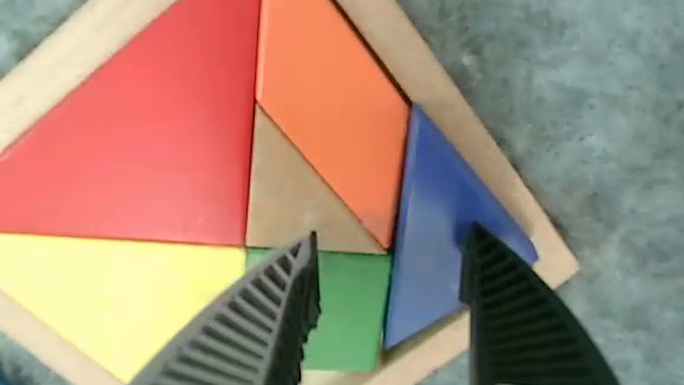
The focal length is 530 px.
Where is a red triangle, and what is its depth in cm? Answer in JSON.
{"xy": [143, 132], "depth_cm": 11.5}
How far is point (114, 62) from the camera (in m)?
0.109
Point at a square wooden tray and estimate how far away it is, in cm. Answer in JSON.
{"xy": [130, 0], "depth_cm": 10.5}
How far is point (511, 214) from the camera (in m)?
0.128
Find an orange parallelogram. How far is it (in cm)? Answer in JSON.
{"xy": [330, 98], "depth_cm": 11.5}
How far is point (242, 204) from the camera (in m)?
0.123
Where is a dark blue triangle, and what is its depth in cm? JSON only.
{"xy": [431, 216], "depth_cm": 12.5}
